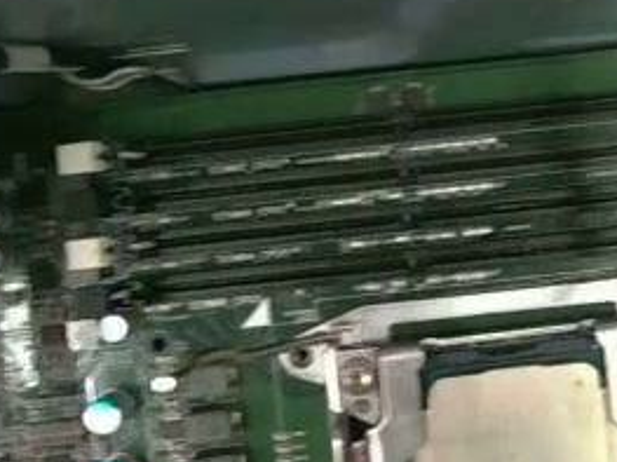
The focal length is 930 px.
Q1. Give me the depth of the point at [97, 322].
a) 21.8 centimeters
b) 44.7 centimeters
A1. a)

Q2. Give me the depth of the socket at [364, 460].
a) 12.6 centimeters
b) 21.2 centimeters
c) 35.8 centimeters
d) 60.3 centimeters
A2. b)

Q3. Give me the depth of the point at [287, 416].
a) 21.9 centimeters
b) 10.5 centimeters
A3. a)

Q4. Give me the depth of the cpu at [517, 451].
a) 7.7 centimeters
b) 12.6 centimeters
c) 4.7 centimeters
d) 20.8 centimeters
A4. d)

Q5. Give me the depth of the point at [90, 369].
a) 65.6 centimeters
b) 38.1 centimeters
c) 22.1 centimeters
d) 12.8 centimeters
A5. c)

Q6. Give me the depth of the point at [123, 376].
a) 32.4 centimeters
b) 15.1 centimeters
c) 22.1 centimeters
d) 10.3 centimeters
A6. c)

